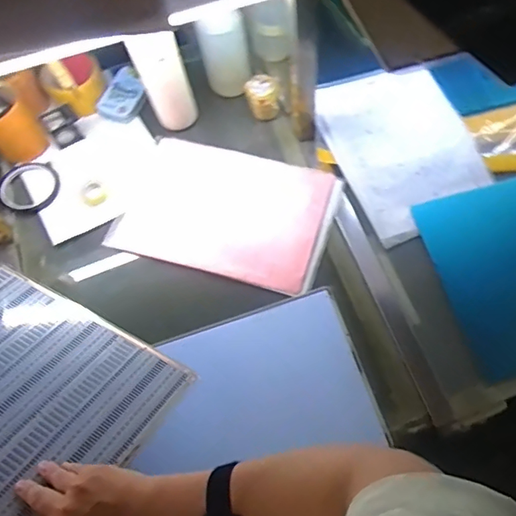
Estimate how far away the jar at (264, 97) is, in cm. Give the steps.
Edge pixels: (262, 74), (262, 121)
Real span ≈ 8.0 cm
Span in pixels = 121 − 74 = 47 px
Focal length ≈ 500 px
Distance from the camera = focal length × real span ÷ span in pixels = 500 × 8.0 ÷ 47 = 85.1 cm
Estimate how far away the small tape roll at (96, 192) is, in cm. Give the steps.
Edge pixels: (80, 194), (108, 194)
Real span ≈ 4.3 cm
Span in pixels = 108 − 80 = 28 px
Distance from the camera = focal length × real span ÷ span in pixels = 500 × 4.3 ÷ 28 = 76.8 cm
